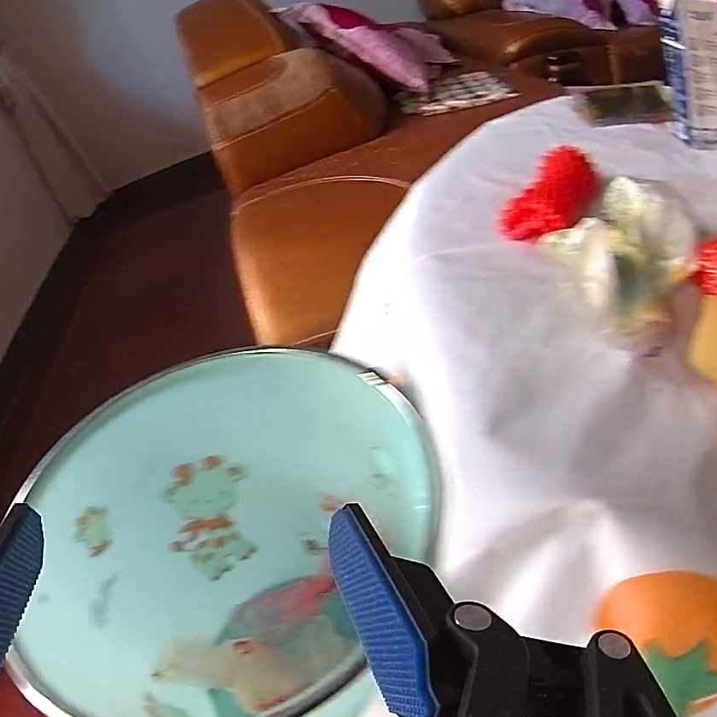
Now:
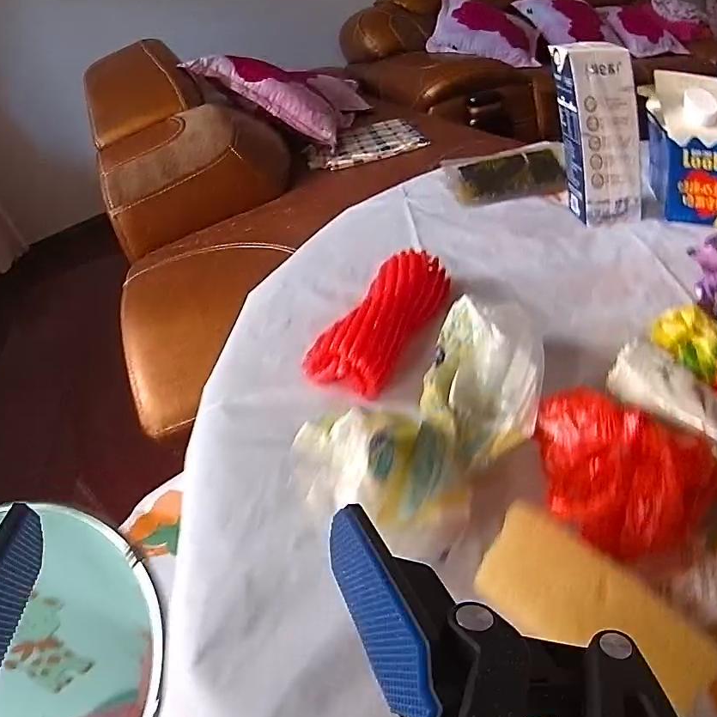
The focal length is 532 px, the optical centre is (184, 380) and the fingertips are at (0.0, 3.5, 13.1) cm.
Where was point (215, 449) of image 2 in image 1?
[439, 285]
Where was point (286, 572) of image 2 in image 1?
[542, 363]
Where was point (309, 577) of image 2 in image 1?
[564, 364]
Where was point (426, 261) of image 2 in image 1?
[579, 154]
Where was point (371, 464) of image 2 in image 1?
[609, 268]
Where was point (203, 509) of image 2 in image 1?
[446, 326]
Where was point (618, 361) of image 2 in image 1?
out of view
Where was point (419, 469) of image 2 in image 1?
[625, 287]
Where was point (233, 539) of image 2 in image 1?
[485, 344]
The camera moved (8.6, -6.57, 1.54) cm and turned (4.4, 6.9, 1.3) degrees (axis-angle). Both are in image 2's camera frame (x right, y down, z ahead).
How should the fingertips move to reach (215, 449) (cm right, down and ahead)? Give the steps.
In image 1: (439, 285)
Lens distortion: too large to triangulate
Estimated depth ≈ 25.6 cm
Right of the camera = (x − centre x) × depth ÷ focal length = (215 − 184) × 25.6 ÷ 532 = 1.5 cm
Down from the camera = (y − centre y) × depth ÷ focal length = (449 − 380) × 25.6 ÷ 532 = 3.3 cm
Offset = (right, down, depth) − fingertips = (1.5, 3.3, 25.6) − (0.0, 3.5, 13.1) = (1.5, -0.2, 12.5) cm
Would the fingertips close on that exact spot? no
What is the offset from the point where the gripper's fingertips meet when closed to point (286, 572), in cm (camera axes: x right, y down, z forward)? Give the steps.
In image 1: (542, 363)
Lens distortion: too large to triangulate
Estimated depth ≈ 18.4 cm
Right of the camera ≈ 3.7 cm
Down from the camera ≈ 7.1 cm
Offset = (right, down, depth) − fingertips = (3.7, 7.1, 18.4) − (0.0, 3.5, 13.1) = (3.7, 3.6, 5.3) cm
Would the fingertips close on that exact spot? no
